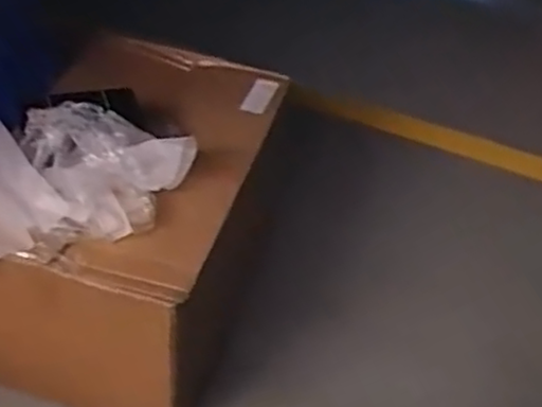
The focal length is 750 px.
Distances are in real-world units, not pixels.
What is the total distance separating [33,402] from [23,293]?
0.312m

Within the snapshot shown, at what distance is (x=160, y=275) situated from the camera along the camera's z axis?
120.4 cm

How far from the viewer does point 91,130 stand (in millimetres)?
1102

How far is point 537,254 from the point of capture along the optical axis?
1.944m

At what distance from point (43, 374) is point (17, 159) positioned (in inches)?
17.19

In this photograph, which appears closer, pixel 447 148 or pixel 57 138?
pixel 57 138

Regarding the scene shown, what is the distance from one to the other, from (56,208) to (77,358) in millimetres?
300

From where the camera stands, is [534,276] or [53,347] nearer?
[53,347]

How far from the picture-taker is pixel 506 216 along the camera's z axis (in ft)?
6.219

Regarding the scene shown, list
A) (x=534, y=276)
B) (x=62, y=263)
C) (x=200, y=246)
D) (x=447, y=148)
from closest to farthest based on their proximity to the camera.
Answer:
(x=62, y=263) → (x=200, y=246) → (x=447, y=148) → (x=534, y=276)

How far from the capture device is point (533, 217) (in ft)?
6.298

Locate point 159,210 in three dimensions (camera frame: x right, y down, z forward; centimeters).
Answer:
(-17.2, 1.1, 115.2)

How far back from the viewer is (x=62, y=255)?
106.7cm

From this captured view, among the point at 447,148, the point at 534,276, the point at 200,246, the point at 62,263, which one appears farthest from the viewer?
the point at 534,276

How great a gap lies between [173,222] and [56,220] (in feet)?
0.589

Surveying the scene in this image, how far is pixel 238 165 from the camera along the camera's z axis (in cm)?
124.8

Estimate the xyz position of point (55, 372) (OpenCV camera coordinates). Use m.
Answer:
(-0.370, 0.290, 1.278)

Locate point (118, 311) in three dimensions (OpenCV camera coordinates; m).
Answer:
(-0.225, 0.158, 1.096)

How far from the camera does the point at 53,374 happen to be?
128.7 centimetres

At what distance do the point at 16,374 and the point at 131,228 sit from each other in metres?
0.407

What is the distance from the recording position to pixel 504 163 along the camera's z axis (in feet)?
6.009

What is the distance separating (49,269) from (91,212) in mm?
101
